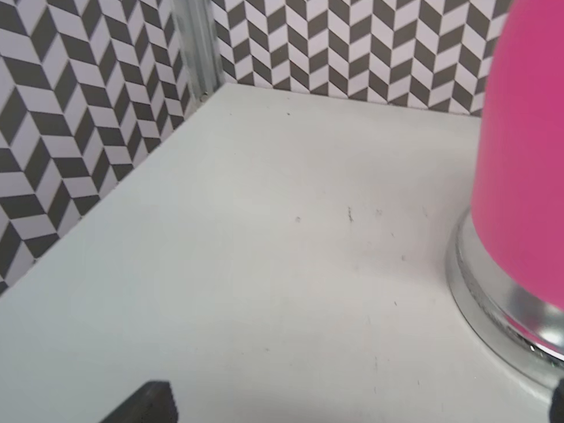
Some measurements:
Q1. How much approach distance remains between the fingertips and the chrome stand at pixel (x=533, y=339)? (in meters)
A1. 0.088

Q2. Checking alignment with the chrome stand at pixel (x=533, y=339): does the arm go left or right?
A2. right

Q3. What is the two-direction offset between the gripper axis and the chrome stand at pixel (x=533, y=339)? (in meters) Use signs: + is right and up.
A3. [0.110, -0.089]

